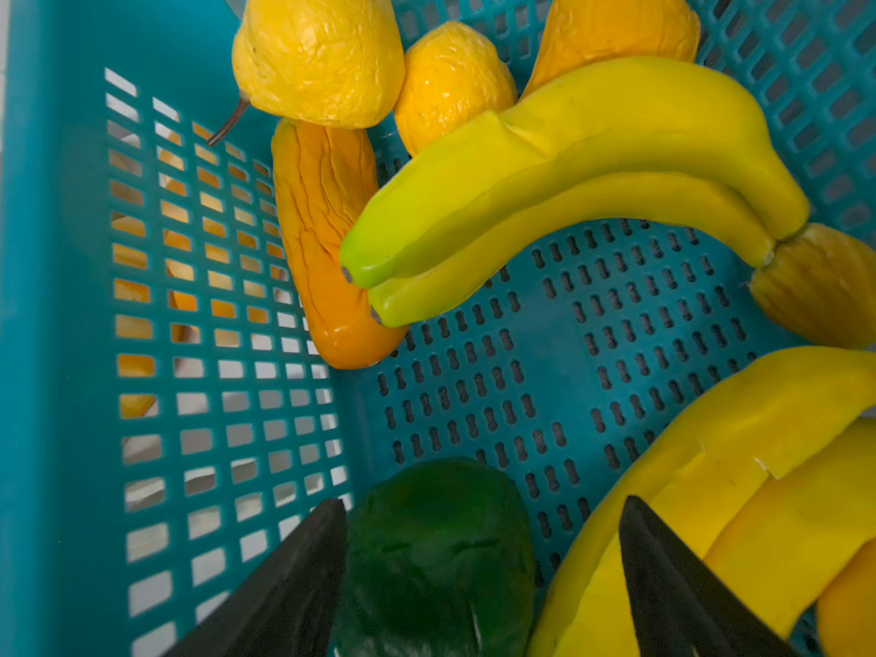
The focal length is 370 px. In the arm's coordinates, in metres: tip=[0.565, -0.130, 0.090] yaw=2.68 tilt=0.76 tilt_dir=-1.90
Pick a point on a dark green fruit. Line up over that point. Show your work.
Dark green fruit: at (437, 546)
Going straight down, the gripper lands at: (484, 513)
Error right in the image ≈ -0.013 m
Error up in the image ≈ -0.006 m
Image right, in the arm's axes = (cos(yaw), sin(yaw)) = (cos(2.68), sin(2.68)) = (-0.895, 0.445)
Image up, in the arm's axes = (-sin(yaw), cos(yaw)) = (-0.445, -0.895)
Move = error right · image right + error up · image up = -0.013 · (-0.895, 0.445) + (-0.006) · (-0.445, -0.895) = (0.014, 0.000) m
Goal = tip + move = (0.565, -0.130) + (0.014, 0.000) = (0.579, -0.130) m
Length of the move = √(0.014² + 0.000²) = 0.014 m
Lined up before moving (within 0.02 m)? 0.014 < 0.02, so yes
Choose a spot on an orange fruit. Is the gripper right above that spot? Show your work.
Orange fruit: at (325, 239)
Going straight down, the gripper lands at: (484, 513)
Error right in the image ≈ -0.067 m
Error up in the image ≈ 0.092 m
Image right, in the arm's axes = (cos(yaw), sin(yaw)) = (cos(2.68), sin(2.68)) = (-0.895, 0.445)
Image up, in the arm's axes = (-sin(yaw), cos(yaw)) = (-0.445, -0.895)
Move = error right · image right + error up · image up = -0.067 · (-0.895, 0.445) + 0.092 · (-0.445, -0.895) = (0.019, -0.112) m
Goal = tip + move = (0.565, -0.130) + (0.019, -0.112) = (0.584, -0.242) m
Length of the move = √(0.019² + (-0.112)²) = 0.114 m
Lined up (within 0.02 m)? 0.114 ≥ 0.02, so no
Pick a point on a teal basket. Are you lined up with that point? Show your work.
Teal basket: at (51, 286)
Going straight down, the gripper lands at: (484, 513)
Error right in the image ≈ -0.104 m
Error up in the image ≈ 0.054 m
Image right, in the arm's axes = (cos(yaw), sin(yaw)) = (cos(2.68), sin(2.68)) = (-0.895, 0.445)
Image up, in the arm's axes = (-sin(yaw), cos(yaw)) = (-0.445, -0.895)
Move = error right · image right + error up · image up = -0.104 · (-0.895, 0.445) + 0.054 · (-0.445, -0.895) = (0.069, -0.095) m
Goal = tip + move = (0.565, -0.130) + (0.069, -0.095) = (0.634, -0.225) m
Length of the move = √(0.069² + (-0.095)²) = 0.117 m
Lined up (within 0.02 m)? 0.117 ≥ 0.02, so no
